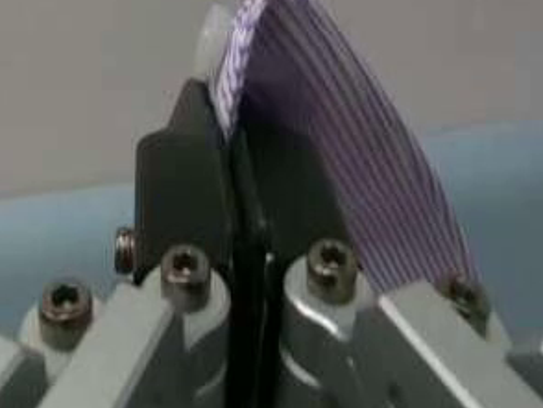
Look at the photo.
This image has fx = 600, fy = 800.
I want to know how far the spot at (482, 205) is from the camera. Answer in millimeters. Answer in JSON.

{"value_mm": 697}

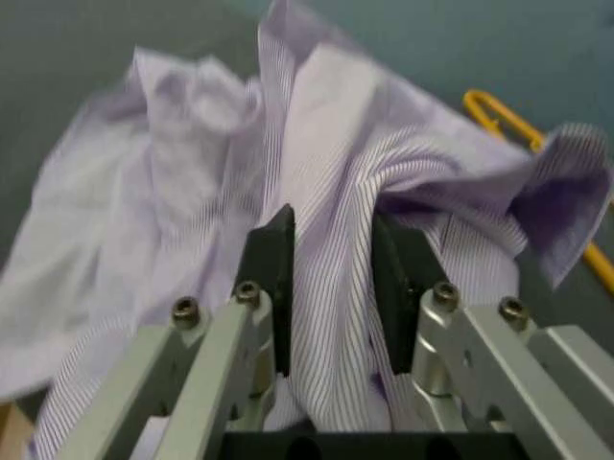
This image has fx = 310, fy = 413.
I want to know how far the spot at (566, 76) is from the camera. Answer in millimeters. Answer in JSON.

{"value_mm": 471}

